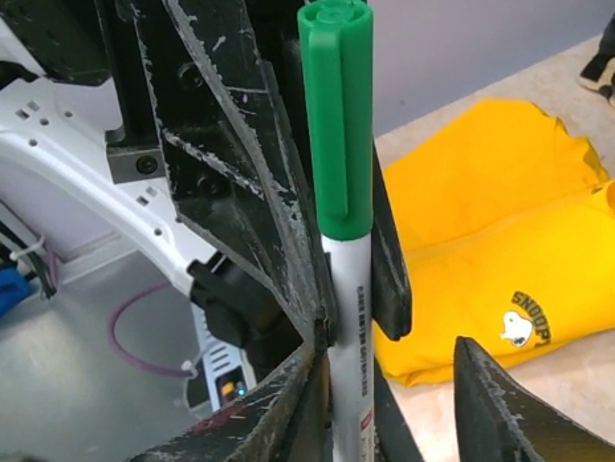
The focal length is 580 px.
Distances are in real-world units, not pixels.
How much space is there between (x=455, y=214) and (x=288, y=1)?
0.439m

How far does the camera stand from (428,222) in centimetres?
56.0

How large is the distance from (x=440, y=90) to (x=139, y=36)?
27.06 inches

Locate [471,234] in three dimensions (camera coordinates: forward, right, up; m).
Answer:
(0.540, 0.159, -0.003)

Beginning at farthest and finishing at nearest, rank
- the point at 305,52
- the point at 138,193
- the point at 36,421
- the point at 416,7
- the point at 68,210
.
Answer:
the point at 68,210 > the point at 416,7 > the point at 36,421 > the point at 138,193 > the point at 305,52

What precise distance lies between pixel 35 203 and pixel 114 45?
645mm

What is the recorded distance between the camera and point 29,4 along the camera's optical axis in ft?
0.888

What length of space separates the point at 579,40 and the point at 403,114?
0.280 m

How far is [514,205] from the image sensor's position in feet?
1.751

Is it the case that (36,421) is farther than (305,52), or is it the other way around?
(36,421)

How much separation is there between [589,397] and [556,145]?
0.245 meters

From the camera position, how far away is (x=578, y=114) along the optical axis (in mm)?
648

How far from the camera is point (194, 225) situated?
168mm

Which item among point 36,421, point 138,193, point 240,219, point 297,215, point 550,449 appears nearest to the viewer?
point 550,449

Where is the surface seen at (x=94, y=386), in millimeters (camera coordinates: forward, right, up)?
(632, -218, -164)

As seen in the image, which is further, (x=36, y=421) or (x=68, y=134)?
(x=36, y=421)

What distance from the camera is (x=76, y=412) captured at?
0.618 metres

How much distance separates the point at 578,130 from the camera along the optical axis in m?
0.630

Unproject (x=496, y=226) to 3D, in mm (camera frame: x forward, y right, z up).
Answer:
(528, 180, 5)

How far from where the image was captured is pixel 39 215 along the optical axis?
0.762 m

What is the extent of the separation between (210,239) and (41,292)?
2.237 ft

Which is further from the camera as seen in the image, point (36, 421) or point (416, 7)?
point (416, 7)

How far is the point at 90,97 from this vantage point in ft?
2.223
